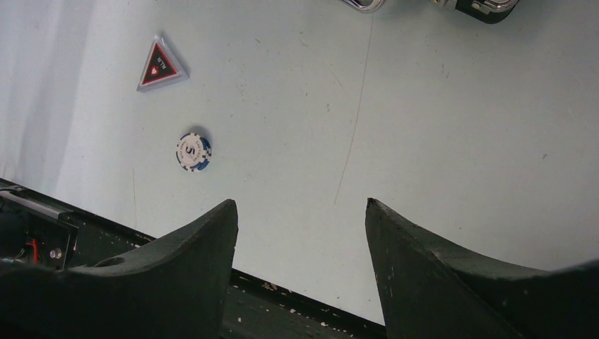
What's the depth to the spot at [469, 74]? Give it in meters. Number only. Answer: 0.255
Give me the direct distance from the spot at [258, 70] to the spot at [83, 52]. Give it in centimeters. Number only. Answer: 27.7
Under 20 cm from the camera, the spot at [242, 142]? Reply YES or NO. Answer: NO
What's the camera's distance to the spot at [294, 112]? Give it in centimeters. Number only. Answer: 30.7
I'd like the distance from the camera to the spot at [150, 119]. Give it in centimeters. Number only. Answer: 37.0
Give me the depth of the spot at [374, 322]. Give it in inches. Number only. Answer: 10.9
